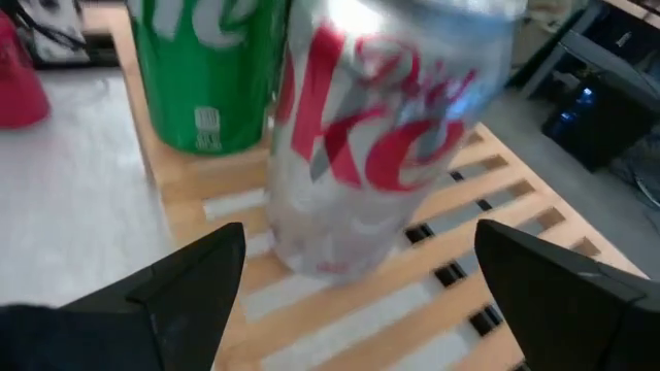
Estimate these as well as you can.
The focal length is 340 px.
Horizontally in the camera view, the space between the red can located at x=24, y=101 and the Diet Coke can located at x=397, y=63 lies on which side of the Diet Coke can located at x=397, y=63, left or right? left
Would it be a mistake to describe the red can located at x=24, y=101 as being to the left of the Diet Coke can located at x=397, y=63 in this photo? no
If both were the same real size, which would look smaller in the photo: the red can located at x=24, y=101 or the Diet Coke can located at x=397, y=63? the red can
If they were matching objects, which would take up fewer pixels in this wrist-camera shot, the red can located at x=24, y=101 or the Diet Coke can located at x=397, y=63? the red can
